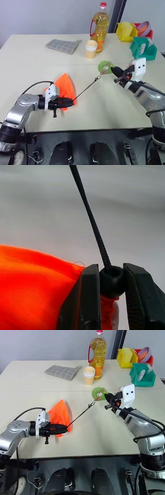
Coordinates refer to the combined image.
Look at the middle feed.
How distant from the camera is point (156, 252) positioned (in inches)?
7.00

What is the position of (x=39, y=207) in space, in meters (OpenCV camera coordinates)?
(-0.048, -0.044, 0.208)

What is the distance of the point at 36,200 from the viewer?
21.8 centimetres

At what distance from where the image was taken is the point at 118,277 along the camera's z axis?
91 mm

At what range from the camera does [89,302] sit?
65 mm

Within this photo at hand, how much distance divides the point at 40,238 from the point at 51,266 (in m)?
0.046

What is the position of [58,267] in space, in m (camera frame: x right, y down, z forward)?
(-0.018, 0.015, 0.137)

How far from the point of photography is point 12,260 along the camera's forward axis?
139 mm

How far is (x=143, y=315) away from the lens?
6.1 centimetres

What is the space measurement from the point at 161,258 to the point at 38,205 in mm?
144

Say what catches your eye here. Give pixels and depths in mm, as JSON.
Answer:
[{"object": "black bead", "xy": [111, 281], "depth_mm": 90}]

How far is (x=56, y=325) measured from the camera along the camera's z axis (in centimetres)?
6.3

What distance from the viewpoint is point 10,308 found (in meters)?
0.109

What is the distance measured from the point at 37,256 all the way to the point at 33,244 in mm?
26

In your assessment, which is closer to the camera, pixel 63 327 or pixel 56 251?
pixel 63 327

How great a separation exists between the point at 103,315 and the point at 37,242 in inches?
3.94

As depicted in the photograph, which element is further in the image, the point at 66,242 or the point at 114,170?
the point at 114,170
